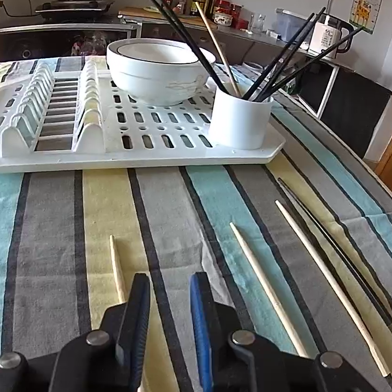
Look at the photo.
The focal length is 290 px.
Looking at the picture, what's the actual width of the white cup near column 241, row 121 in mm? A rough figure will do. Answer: 65 mm
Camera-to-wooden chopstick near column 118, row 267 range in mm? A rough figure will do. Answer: Roughly 197 mm from the viewpoint.
